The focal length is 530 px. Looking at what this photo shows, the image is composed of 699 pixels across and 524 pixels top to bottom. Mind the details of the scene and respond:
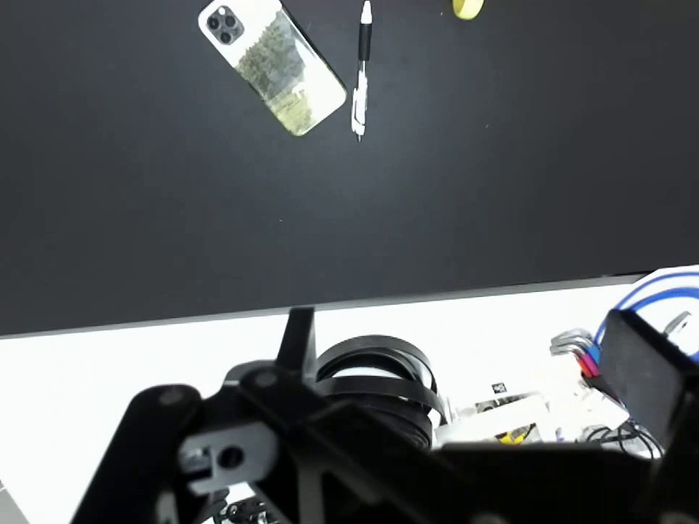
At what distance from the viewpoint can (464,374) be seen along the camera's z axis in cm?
80.7

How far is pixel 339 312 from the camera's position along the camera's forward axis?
0.728m

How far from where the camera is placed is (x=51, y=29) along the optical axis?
508mm

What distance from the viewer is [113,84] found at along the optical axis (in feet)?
1.765

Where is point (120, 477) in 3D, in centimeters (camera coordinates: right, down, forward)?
(-3.7, 3.5, 8.7)

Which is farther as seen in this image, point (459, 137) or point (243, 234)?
point (243, 234)

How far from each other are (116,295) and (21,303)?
0.116m

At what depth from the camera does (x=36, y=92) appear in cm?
53.8

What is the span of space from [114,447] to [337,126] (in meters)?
0.515

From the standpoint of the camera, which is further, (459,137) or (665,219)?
(665,219)

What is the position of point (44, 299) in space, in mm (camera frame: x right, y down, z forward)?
(-379, 47, 673)

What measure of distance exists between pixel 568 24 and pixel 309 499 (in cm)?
56.9

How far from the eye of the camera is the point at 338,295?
0.701m

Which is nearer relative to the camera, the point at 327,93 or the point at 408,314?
the point at 327,93

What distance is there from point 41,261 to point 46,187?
0.102 m

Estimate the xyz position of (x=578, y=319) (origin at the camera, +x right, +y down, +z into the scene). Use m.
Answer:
(0.333, 0.084, 0.768)

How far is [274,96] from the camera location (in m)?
0.547

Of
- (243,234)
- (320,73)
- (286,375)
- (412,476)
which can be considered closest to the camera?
(412,476)

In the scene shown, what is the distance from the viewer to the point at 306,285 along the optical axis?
689 mm

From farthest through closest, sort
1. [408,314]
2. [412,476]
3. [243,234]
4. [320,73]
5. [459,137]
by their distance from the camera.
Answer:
[408,314]
[243,234]
[459,137]
[320,73]
[412,476]

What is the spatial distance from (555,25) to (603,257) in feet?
1.022

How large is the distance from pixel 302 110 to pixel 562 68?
27.7 cm

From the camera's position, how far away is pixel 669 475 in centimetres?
7.7
